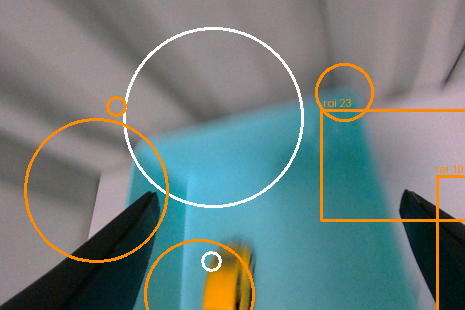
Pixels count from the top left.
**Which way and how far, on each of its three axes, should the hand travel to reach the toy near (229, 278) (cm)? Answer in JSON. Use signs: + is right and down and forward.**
{"right_cm": -2.4, "down_cm": 19.1, "forward_cm": 9.9}

